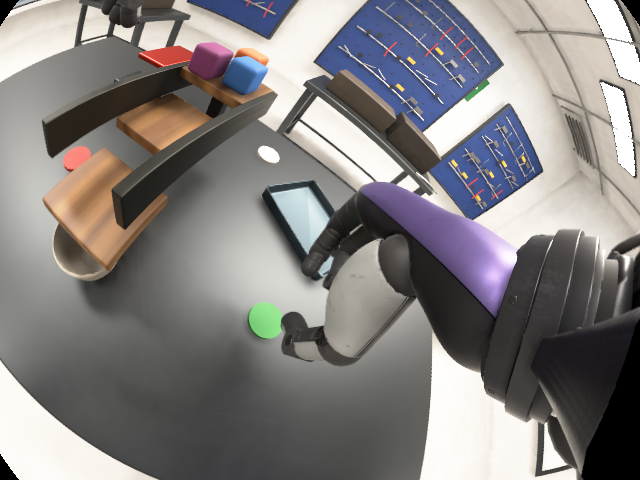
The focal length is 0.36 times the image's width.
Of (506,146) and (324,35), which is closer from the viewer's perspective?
(324,35)

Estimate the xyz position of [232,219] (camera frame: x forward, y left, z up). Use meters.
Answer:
(0.409, 0.162, 0.038)

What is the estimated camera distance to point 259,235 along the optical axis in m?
0.430

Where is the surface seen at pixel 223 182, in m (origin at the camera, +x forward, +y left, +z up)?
(0.436, 0.197, 0.117)

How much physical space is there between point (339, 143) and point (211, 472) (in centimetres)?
306.0

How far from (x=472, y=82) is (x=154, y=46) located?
4250 mm

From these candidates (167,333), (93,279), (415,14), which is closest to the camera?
(93,279)

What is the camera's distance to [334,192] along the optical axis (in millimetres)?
661

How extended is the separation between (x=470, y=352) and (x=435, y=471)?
95.43 inches

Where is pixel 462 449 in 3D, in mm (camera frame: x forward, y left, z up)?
(1410, -1527, -2245)

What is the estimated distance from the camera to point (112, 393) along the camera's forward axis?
0.159 metres

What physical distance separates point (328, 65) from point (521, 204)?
4.389 m

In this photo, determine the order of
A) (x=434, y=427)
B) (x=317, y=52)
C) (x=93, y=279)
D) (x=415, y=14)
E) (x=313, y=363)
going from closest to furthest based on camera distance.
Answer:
1. (x=93, y=279)
2. (x=313, y=363)
3. (x=434, y=427)
4. (x=415, y=14)
5. (x=317, y=52)

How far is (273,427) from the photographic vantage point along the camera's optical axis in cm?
26.2

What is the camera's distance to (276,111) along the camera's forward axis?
2278 millimetres

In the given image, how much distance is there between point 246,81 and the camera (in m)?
0.271

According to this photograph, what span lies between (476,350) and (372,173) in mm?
3052

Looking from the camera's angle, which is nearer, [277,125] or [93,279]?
[93,279]

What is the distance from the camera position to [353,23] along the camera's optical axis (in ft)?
7.016

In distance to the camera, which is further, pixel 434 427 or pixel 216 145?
pixel 434 427

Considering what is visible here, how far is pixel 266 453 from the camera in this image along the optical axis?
0.231 metres

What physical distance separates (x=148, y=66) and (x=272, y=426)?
0.968 m

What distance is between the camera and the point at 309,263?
0.971 feet
